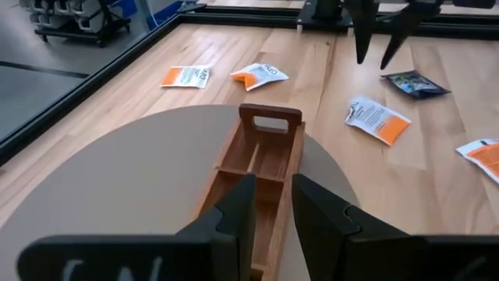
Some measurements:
If the camera rolled a full turn around its lens axis, which side of the image would the orange-and-white sachet at x=371, y=117 be on, right or left?
right
Were the photo reflected across its horizontal midline, where would the orange-and-white sachet at x=371, y=117 end up, left or right?
right
